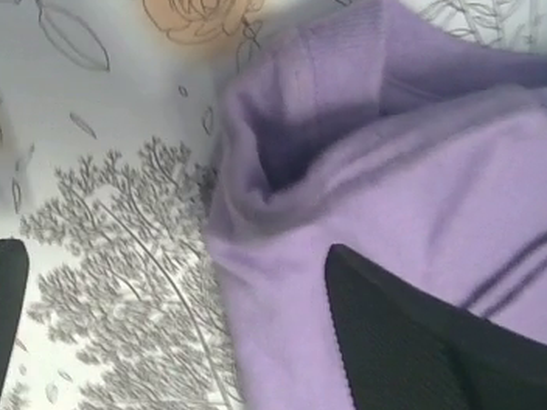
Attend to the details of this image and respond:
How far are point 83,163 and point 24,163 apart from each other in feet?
0.049

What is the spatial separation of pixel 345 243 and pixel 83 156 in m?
0.079

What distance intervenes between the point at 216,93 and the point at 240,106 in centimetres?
1.1

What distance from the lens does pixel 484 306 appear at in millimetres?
230

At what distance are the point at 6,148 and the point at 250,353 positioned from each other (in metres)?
0.116

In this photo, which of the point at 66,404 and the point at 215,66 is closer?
the point at 215,66

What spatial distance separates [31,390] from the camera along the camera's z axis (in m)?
0.196

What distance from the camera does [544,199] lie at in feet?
0.662

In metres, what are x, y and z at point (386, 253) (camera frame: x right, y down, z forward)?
(0.033, 0.015, 0.192)

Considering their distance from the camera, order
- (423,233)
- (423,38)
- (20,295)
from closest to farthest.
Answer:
(20,295) < (423,38) < (423,233)

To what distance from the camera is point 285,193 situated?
0.507 ft

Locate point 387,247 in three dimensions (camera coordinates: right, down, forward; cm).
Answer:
(3.3, 1.3, 19.0)

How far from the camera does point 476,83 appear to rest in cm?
17.5

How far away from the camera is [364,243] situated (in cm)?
18.4

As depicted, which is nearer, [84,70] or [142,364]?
[84,70]

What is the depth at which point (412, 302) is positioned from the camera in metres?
0.108

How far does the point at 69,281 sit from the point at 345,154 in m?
0.087

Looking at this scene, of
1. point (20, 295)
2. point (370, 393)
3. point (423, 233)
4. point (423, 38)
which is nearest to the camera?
point (370, 393)

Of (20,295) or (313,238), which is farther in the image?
(313,238)

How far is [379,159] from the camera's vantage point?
16.0 centimetres

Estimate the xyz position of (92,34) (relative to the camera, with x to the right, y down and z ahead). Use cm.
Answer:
(-4.1, -3.9, 13.2)

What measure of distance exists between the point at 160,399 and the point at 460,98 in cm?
14.3

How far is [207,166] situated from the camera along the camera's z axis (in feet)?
0.542
